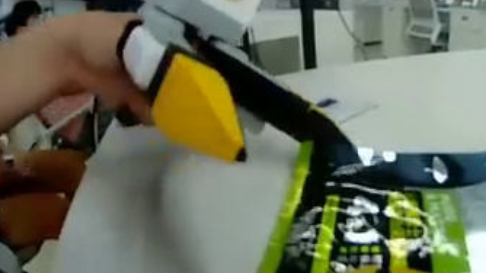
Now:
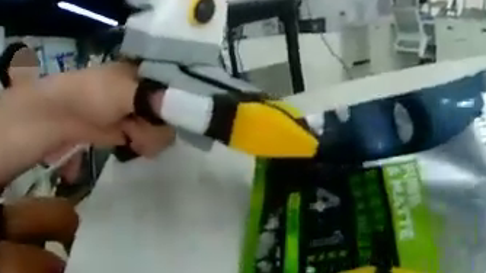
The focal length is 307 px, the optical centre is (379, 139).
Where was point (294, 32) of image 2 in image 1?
[309, 7]
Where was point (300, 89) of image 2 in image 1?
[312, 65]
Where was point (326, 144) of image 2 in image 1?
moved
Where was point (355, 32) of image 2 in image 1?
[369, 12]
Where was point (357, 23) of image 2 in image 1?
[371, 4]
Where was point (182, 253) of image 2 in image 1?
[183, 232]
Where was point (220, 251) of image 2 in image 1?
[223, 233]
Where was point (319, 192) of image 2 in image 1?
moved
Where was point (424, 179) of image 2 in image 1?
moved
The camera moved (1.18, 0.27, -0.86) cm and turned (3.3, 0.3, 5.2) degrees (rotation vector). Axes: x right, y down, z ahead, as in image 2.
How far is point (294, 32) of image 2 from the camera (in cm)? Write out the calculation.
In image 1: (309, 7)
Lens distortion: too large to triangulate
Depth ≈ 72.9 cm
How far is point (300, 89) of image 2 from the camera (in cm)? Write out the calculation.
In image 1: (312, 65)
Lens distortion: small
Without the rotation = (312, 65) rotated by (-3.3, -0.3, -5.2) degrees = (306, 90)
Parallax in x = 306 - 300 = 6 px, too small to triangulate
Depth ≈ 80.0 cm
